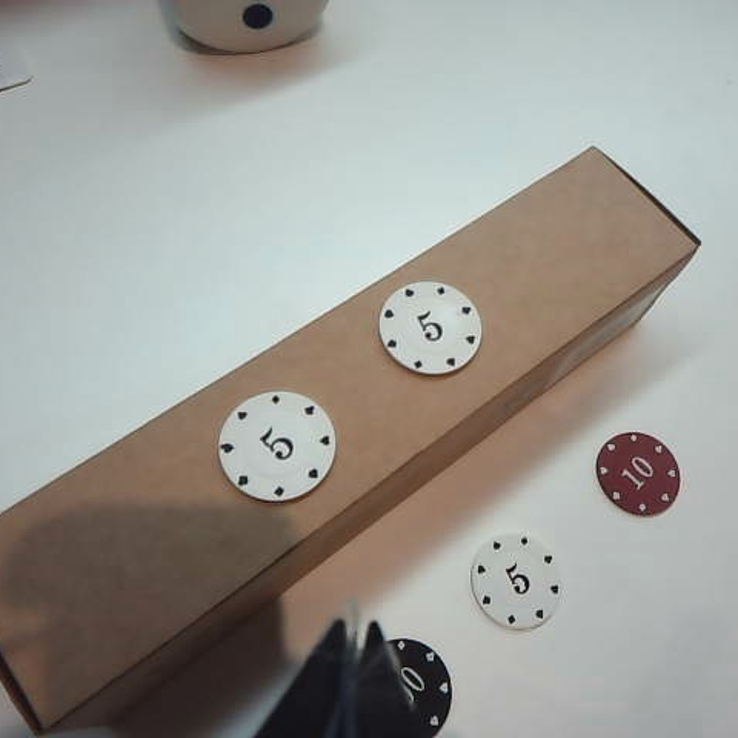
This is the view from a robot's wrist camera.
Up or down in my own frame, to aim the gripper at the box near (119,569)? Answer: down
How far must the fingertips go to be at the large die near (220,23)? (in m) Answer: approx. 0.362 metres
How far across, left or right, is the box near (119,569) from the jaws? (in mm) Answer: 85 millimetres left
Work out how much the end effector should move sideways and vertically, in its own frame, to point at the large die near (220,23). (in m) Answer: 0.099 metres left / 0.060 metres up
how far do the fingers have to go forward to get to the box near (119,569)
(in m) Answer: approx. 0.094 metres
